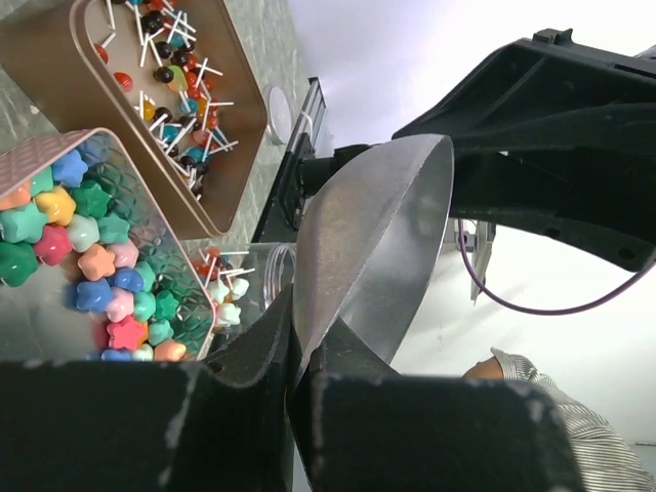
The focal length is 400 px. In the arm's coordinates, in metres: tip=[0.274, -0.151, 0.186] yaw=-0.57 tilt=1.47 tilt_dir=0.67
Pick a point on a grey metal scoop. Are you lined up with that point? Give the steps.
Grey metal scoop: pixel (374, 222)
Going straight down, the gripper lands at: (1, 312)
Offset right in the picture ≈ -0.040 m (as if seen from straight overhead; perspective puts the point's pixel right of the landing spot)
Offset up in the picture ≈ 0.009 m
Picture right, in the arm's axes = (cos(yaw), sin(yaw)) = (cos(-0.57), sin(-0.57)) = (0.842, -0.540)
Picture up, in the arm's axes = (-sin(yaw), cos(yaw)) = (0.540, 0.842)
Move = offset right × picture right + offset up × picture up = -0.040 × (0.842, -0.540) + 0.009 × (0.540, 0.842) = (-0.029, 0.029) m
Goal = tip + move = (0.274, -0.151) + (-0.029, 0.029) = (0.245, -0.122) m
Distance to move = √((-0.029)² + 0.029²) = 0.041 m
Lined up (within 0.02 m)? 0.041 ≥ 0.02, so no
